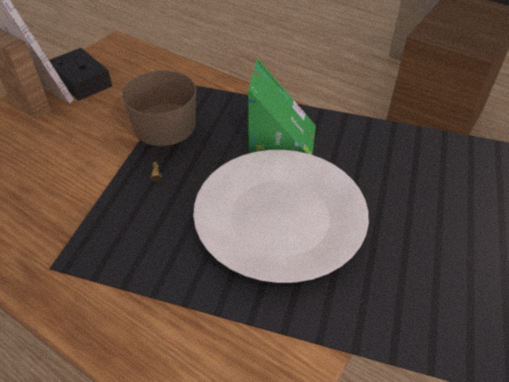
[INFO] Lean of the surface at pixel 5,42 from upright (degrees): 89
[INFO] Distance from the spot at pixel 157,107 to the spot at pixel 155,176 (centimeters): 17.9
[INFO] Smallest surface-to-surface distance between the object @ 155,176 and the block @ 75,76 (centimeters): 24.5
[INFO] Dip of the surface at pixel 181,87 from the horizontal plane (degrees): 84
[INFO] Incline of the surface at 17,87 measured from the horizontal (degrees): 90
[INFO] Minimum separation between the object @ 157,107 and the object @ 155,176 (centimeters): 5.2
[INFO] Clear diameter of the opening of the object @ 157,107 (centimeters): 11.9
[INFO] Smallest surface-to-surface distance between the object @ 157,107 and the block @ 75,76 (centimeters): 11.0
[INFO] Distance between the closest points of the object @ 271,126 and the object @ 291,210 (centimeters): 0.9
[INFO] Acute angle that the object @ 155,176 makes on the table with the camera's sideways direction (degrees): 79
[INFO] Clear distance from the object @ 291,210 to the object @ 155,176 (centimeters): 7.4
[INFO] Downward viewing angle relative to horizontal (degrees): 47
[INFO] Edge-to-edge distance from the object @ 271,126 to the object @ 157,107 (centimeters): 9.6
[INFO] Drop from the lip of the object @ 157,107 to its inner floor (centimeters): 6.4
